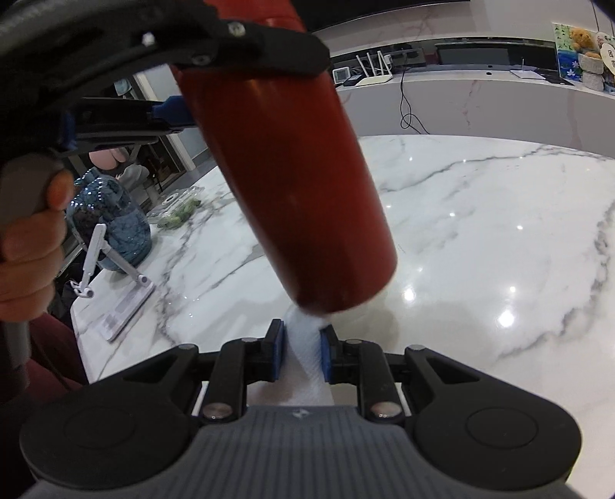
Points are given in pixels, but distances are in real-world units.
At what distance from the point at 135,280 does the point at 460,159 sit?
47.0 cm

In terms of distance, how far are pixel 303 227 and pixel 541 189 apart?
0.287m

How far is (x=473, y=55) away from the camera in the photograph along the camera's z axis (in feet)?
3.257

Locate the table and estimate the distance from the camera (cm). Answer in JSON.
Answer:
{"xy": [500, 215], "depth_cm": 22.7}

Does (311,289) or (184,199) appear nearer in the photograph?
(311,289)

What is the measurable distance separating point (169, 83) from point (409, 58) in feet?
6.745

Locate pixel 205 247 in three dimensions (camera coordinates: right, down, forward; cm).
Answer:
(-13.4, -1.7, 38.5)

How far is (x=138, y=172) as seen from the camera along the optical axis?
1.423 m

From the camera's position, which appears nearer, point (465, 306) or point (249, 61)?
point (249, 61)

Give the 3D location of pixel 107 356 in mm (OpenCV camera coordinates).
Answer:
(-249, 124, 290)

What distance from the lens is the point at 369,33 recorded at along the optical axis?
1213 millimetres

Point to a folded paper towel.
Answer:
(304, 346)

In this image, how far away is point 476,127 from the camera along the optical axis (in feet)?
3.530

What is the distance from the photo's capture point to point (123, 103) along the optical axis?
10.8cm

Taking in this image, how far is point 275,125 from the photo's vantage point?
0.314 feet

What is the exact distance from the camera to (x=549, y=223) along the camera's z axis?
19.4cm

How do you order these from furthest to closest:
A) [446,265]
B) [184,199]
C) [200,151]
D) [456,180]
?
[200,151]
[184,199]
[456,180]
[446,265]

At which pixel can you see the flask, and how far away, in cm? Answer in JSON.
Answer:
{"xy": [292, 184], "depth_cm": 10.8}

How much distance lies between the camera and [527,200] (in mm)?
224

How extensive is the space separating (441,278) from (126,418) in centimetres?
22.0
